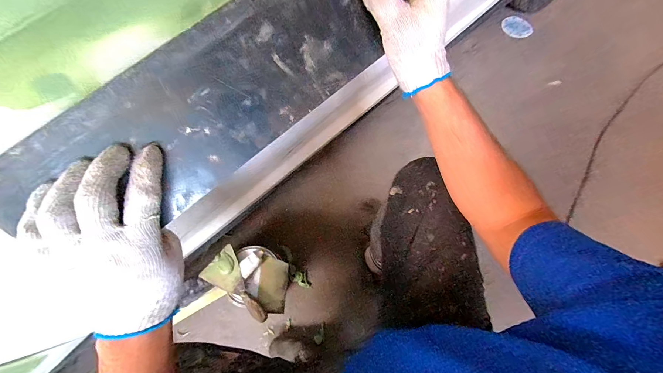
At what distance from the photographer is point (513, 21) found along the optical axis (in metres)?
1.18

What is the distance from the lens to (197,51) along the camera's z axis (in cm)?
23.3

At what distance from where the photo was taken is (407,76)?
280 millimetres

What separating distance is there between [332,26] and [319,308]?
742mm

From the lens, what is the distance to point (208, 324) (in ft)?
2.49

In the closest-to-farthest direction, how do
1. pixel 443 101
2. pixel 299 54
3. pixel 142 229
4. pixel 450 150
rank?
pixel 142 229, pixel 299 54, pixel 443 101, pixel 450 150

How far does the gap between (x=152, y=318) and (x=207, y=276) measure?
1.650 ft

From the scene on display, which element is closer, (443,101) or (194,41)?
(194,41)

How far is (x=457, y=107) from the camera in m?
0.29

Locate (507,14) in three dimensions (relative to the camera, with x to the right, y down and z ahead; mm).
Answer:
(731, -714, 1162)

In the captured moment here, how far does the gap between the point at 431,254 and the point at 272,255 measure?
1.373 feet

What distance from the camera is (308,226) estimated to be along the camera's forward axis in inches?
34.79

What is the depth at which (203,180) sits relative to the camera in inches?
9.96

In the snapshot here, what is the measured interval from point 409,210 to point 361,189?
0.44 m

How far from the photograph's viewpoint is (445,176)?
35.8 centimetres

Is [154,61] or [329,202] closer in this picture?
[154,61]

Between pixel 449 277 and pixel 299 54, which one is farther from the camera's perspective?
pixel 449 277

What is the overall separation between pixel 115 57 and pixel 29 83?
6.4cm

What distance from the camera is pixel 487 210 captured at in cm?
33.8

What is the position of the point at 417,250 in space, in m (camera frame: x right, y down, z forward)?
(0.140, 0.104, 0.454)

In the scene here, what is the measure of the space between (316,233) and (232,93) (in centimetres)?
67.7

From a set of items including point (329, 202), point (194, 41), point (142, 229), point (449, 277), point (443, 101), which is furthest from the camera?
point (329, 202)

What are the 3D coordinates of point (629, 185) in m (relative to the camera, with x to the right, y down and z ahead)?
(0.934, -0.004, 0.877)
